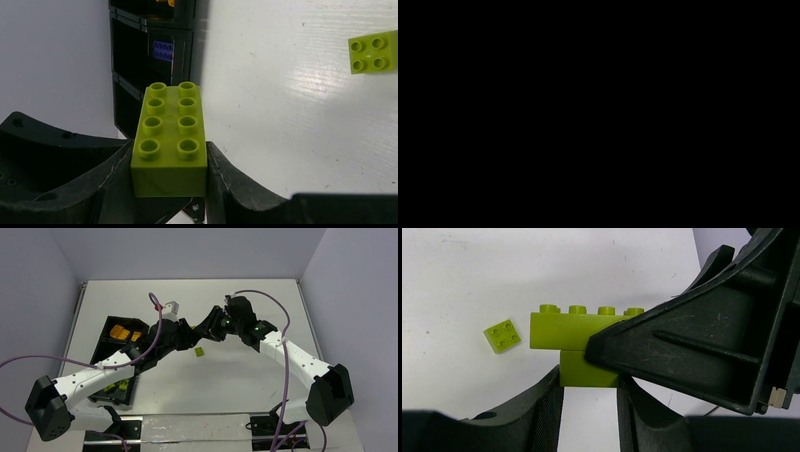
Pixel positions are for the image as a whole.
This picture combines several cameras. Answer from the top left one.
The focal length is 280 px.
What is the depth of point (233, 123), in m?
0.414
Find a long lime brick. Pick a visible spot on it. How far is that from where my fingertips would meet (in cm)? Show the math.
Where the fingertips would meet: at (172, 145), depth ≈ 14.9 cm
Long lime brick: at (168, 128), depth ≈ 13.8 cm
Ahead = object depth − fingertip depth = 13.8 − 14.9 = -1.1 cm
Right of the fingertips ≈ -0.1 cm
Down from the fingertips ≈ -1.0 cm
Distance = √(ahead² + right² + down²) = √((-1.1)² + (-0.1)² + (-1.0)²) = 1.5 cm
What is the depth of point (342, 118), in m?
0.279
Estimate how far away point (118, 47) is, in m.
0.531
